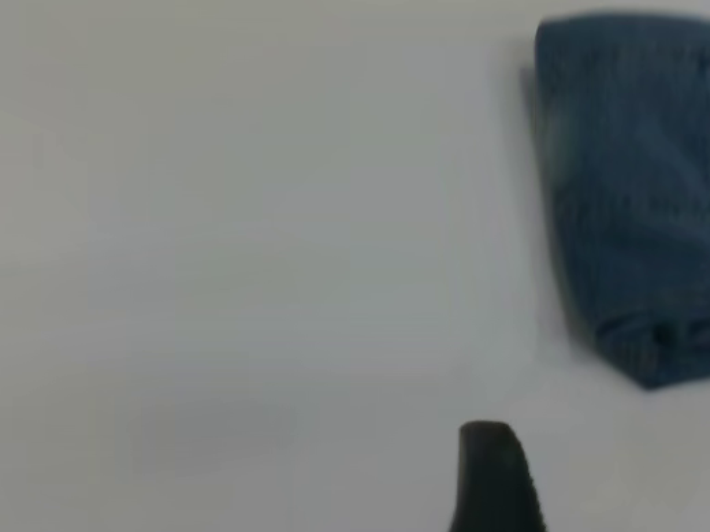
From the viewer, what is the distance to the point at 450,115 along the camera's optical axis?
564 mm

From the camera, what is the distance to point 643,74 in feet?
1.755

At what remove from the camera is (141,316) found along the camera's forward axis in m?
0.454

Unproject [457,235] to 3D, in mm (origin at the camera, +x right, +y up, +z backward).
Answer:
(63, 18, -514)

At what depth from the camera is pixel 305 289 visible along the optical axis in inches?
18.84

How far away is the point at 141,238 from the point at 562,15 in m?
0.359

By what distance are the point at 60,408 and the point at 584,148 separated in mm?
334

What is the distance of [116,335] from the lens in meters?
0.446

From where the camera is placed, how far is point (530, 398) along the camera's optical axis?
0.464m

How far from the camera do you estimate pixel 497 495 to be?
101 mm

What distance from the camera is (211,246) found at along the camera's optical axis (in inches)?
19.01

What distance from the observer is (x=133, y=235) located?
47.8cm

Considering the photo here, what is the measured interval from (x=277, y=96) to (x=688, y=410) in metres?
0.316

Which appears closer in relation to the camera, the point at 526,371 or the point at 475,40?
the point at 526,371

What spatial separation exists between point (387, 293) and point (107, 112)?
205 mm

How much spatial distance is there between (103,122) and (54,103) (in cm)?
3.2

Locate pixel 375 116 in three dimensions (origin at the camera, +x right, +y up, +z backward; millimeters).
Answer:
(13, 98, -553)

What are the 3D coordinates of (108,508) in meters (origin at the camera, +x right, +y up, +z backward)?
(-0.117, -0.116, -0.399)

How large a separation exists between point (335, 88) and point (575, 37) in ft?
0.521
